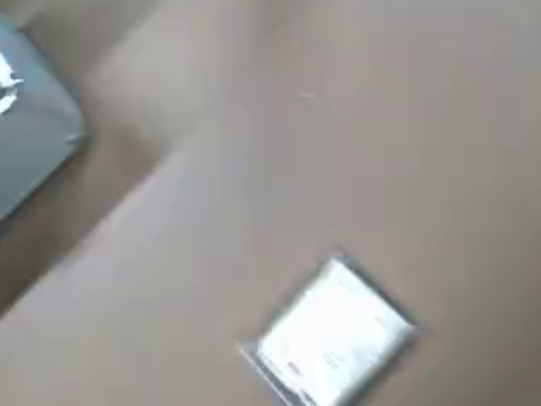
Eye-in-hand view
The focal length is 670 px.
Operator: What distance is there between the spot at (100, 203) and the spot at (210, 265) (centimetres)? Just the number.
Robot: 12.0
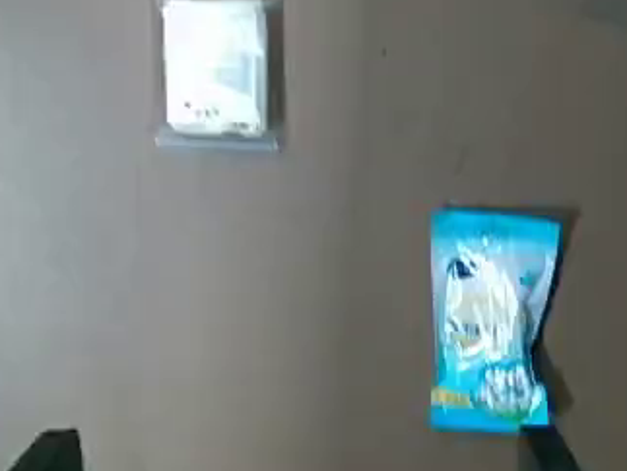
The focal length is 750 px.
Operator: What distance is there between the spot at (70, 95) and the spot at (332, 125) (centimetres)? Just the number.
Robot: 20.4
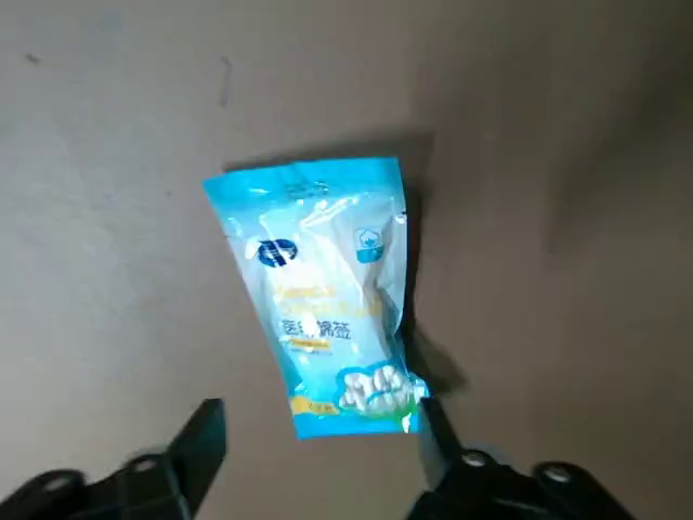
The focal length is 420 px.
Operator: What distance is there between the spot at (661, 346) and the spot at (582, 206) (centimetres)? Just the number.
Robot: 10.8
